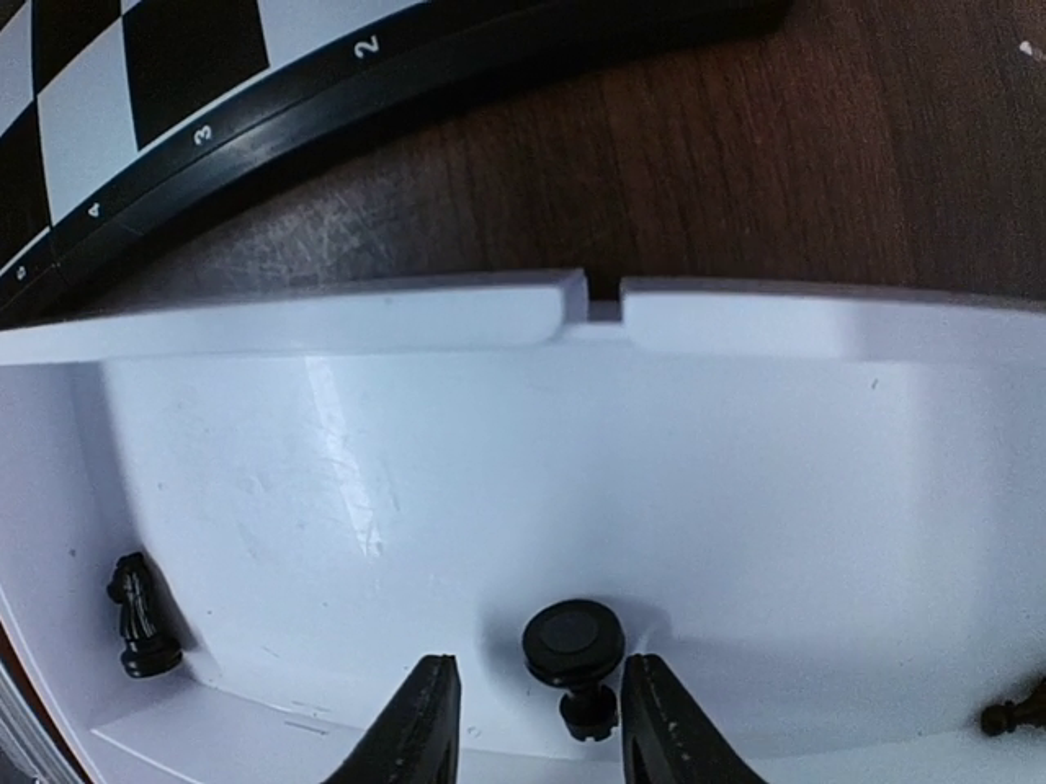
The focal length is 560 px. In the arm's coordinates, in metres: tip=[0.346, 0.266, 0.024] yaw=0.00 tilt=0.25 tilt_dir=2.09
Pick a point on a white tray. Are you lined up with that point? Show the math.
White tray: at (785, 492)
Going straight down, the gripper lands at: (540, 684)
Offset right in the image ≈ 0.041 m
Offset up in the image ≈ 0.037 m
Image right, in the arm's axes = (cos(yaw), sin(yaw)) = (cos(0.00), sin(0.00)) = (1.000, 0.000)
Image up, in the arm's axes = (-sin(yaw), cos(yaw)) = (0.000, 1.000)
Move = offset right × image right + offset up × image up = 0.041 × (1.000, 0.000) + 0.037 × (0.000, 1.000) = (0.041, 0.037) m
Goal = tip + move = (0.346, 0.266) + (0.041, 0.037) = (0.387, 0.303) m
Distance to move = √(0.041² + 0.037²) = 0.055 m
Lined up (within 0.02 m)? 0.055 ≥ 0.02, so no
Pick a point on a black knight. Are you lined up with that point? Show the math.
Black knight: at (139, 613)
Going straight down, the gripper lands at: (540, 684)
Offset right in the image ≈ -0.101 m
Offset up in the image ≈ -0.003 m
Image right, in the arm's axes = (cos(yaw), sin(yaw)) = (cos(0.00), sin(0.00)) = (1.000, 0.000)
Image up, in the arm's axes = (-sin(yaw), cos(yaw)) = (0.000, 1.000)
Move = offset right × image right + offset up × image up = -0.101 × (1.000, 0.000) + (-0.003) × (0.000, 1.000) = (-0.101, -0.003) m
Goal = tip + move = (0.346, 0.266) + (-0.101, -0.003) = (0.245, 0.263) m
Distance to move = √((-0.101)² + (-0.003)²) = 0.101 m
Lined up (within 0.02 m)? 0.101 ≥ 0.02, so no
